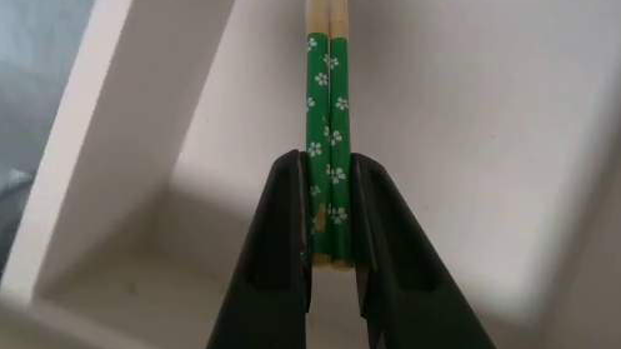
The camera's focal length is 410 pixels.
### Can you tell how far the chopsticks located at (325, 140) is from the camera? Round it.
~5 inches

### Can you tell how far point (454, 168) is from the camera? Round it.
~13 inches

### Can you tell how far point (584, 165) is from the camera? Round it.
~13 inches

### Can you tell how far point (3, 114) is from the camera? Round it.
~28 inches

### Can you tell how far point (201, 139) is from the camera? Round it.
~13 inches

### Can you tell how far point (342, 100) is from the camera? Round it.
~6 inches

